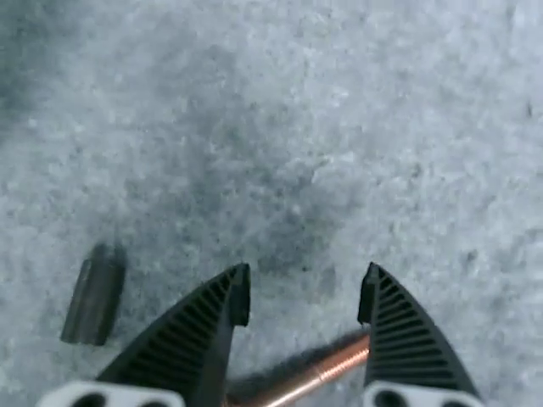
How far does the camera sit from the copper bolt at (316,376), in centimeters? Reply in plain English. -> The range from the camera to the copper bolt at (316,376) is 15.3 cm.
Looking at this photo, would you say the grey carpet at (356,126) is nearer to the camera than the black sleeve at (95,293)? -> No.
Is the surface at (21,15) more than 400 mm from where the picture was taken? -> No.
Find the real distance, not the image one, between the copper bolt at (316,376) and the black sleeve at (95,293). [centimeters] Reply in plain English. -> From the copper bolt at (316,376) to the black sleeve at (95,293) it is 9.8 cm.
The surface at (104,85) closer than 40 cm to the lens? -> Yes.
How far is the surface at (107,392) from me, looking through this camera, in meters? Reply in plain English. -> Along the camera's viewing axis, the surface at (107,392) is 0.070 m out.
